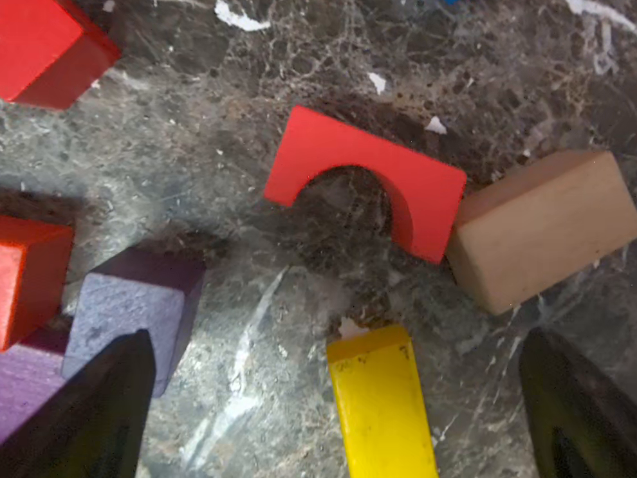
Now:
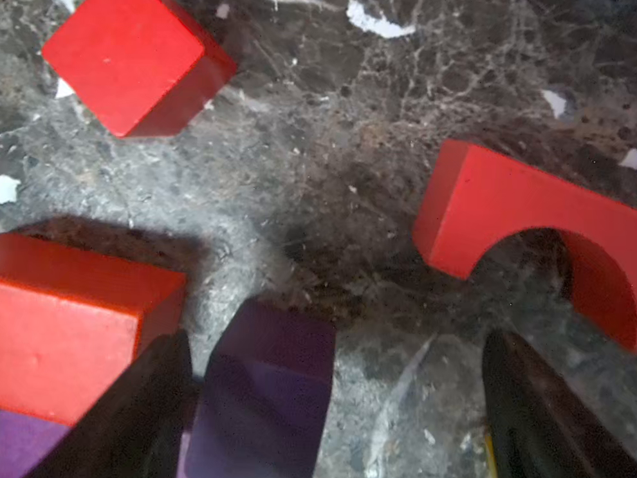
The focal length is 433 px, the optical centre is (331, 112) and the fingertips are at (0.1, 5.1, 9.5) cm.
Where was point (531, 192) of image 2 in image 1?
[337, 138]
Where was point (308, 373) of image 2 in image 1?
[169, 289]
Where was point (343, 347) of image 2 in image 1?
[211, 282]
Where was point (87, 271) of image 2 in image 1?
out of view
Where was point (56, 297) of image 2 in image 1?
out of view
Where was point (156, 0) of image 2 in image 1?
out of view
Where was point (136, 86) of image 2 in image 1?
[23, 60]
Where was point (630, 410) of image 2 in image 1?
[436, 316]
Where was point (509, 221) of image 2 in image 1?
[322, 161]
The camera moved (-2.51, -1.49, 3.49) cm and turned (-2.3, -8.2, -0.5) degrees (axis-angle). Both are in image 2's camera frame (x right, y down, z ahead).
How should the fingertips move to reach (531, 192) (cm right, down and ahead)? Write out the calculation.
Match in image 1: (337, 138)
Lens distortion: small
With the camera's turn undone = (337, 138) rotated by (2.3, 8.2, 0.5) degrees = (399, 121)
Shift in x = 399 - 531 = -132 px
Pixels from centre = 399 - 331 = 68 px
Depth = (focal length * move right - pixels from centre * move ahead) / shift = (433 * (-2.51) - 68 * 3.49) / (-132) = (-1086.83 - 237.32) / (-132) = -1324.15 / (-132) = 10.0 cm
Right of the camera ≈ 4.7 cm
Down from the camera ≈ 1.7 cm
Offset = (right, down, depth) - fingertips = (4.7, 1.7, 10.0) - (0.1, 5.1, 9.5) = (4.6, -3.4, 0.5) cm
Is that point where the fingertips would close? no
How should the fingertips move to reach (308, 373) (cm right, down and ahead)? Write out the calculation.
Match in image 1: (169, 289)
Lens distortion: small
With the camera's turn undone = (169, 289) rotated by (2.3, 8.2, 0.5) degrees = (237, 261)
Shift in y = 261 - 373 = -112 px
Pixels from centre = 261 - 112 = 149 px
Depth = (focal length * move down - pixels from centre * move ahead) / shift = (433 * (-1.49) - 149 * 3.49) / (-112) = (-645.17 - 520.01) / (-112) = -1165.18 / (-112) = 10.4 cm
Right of the camera ≈ -0.5 cm
Down from the camera ≈ 5.8 cm
Offset = (right, down, depth) - fingertips = (-0.5, 5.8, 10.4) - (0.1, 5.1, 9.5) = (-0.6, 0.7, 0.9) cm
Is that point where the fingertips would close? maybe
